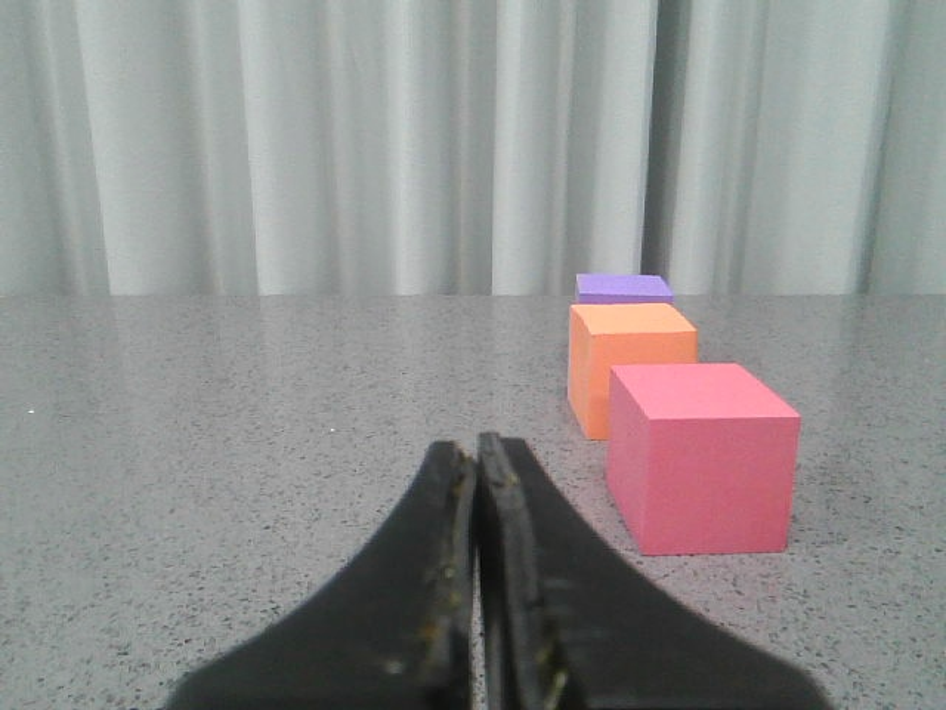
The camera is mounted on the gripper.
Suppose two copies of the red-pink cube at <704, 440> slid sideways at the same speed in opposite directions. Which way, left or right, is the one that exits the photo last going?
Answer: Left
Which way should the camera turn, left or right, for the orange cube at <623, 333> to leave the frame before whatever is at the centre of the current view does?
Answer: Left
